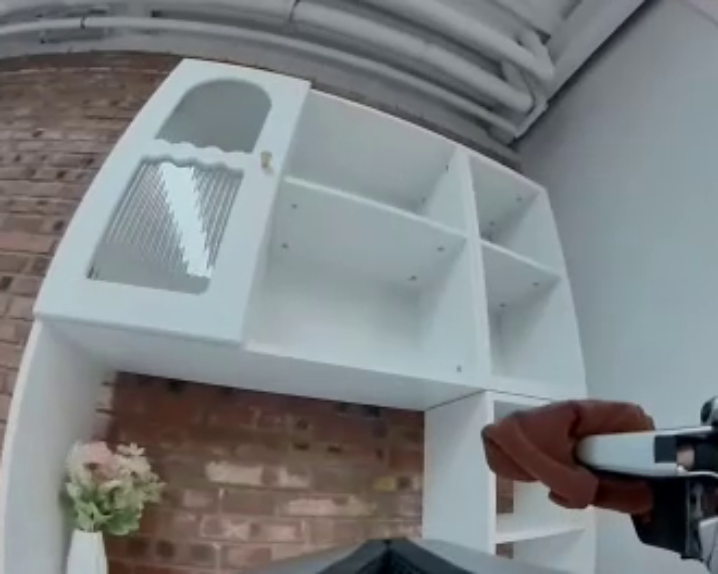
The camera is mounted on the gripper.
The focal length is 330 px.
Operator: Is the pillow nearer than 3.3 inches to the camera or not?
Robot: This photo doesn't show any pillow.
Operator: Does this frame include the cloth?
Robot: Yes.
